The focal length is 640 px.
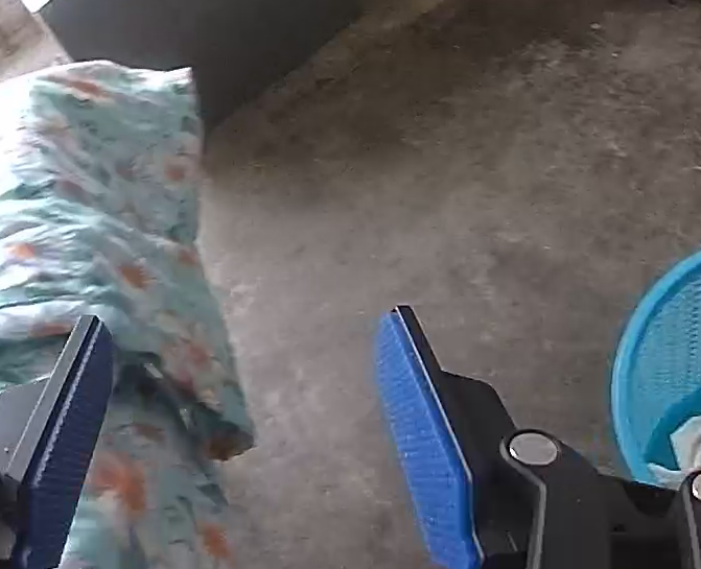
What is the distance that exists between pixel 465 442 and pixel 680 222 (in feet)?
2.550

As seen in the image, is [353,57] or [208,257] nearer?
[208,257]

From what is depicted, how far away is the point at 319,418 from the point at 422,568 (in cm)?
23.5

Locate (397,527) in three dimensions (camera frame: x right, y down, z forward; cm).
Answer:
(5.8, 26.4, 66.5)

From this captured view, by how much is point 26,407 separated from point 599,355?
0.696m

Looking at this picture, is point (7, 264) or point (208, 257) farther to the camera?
point (208, 257)

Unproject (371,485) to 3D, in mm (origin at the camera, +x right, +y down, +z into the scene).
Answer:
(29, 228, 705)

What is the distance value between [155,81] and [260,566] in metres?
0.557

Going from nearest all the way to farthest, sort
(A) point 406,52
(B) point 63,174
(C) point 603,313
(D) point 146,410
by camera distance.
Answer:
(D) point 146,410, (B) point 63,174, (C) point 603,313, (A) point 406,52

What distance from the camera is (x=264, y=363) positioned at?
2.817 ft

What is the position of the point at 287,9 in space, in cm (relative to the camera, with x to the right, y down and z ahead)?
(-11.4, -53.5, 117.9)

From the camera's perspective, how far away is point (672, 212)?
0.759 m

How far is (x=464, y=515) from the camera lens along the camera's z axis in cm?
7.9

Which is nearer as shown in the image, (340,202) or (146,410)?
(146,410)

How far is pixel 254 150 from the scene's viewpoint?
44.88 inches

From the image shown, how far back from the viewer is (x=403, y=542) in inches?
25.73

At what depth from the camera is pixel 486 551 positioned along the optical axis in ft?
0.241

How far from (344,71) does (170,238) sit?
0.772 m

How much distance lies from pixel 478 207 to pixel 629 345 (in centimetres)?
45.2

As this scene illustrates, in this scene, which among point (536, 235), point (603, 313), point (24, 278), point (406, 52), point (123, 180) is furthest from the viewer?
point (406, 52)

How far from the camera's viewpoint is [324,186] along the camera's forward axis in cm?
102.3

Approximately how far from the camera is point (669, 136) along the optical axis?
2.706 feet

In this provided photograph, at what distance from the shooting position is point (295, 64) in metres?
1.254
